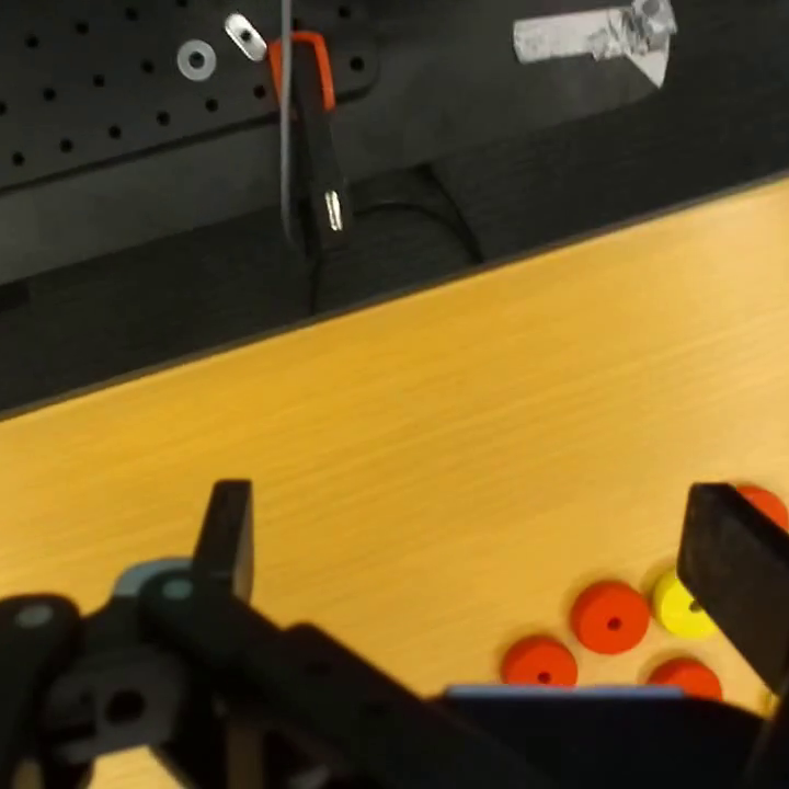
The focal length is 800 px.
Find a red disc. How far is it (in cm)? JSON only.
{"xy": [609, 617], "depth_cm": 39.4}
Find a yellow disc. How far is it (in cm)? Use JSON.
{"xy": [678, 615], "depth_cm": 40.0}
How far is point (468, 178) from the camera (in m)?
1.344
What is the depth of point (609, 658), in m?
0.410
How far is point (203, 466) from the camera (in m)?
0.367
